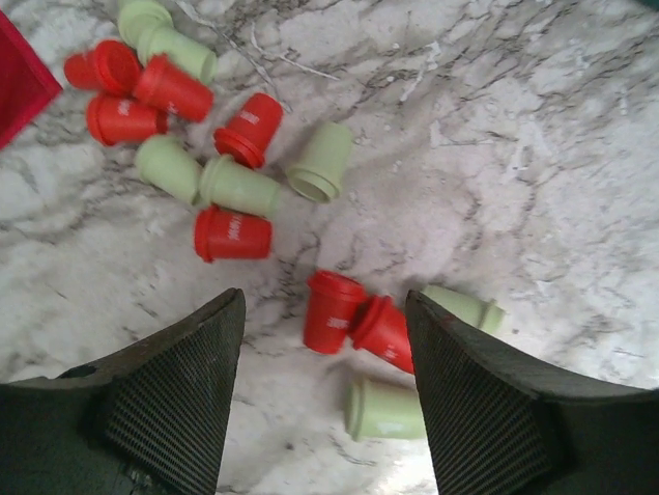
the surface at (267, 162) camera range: 27 centimeters
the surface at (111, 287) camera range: 28 centimeters
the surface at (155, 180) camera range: 26 centimeters
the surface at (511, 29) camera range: 26 centimeters
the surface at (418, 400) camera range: 22 centimeters
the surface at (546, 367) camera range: 8 centimeters
